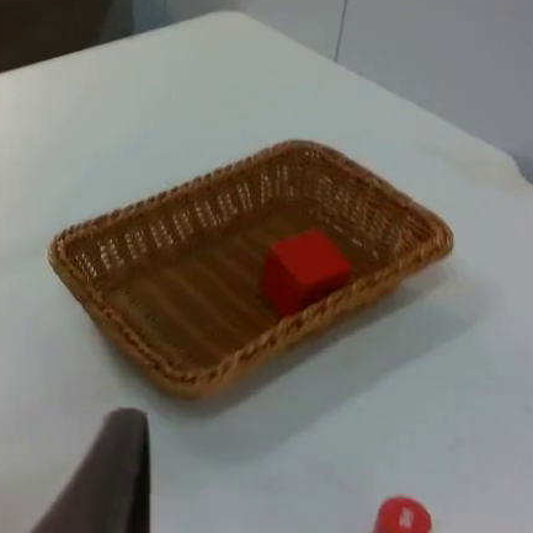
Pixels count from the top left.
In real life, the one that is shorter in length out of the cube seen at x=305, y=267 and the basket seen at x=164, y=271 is the cube.
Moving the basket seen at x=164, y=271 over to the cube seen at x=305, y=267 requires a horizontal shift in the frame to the right.
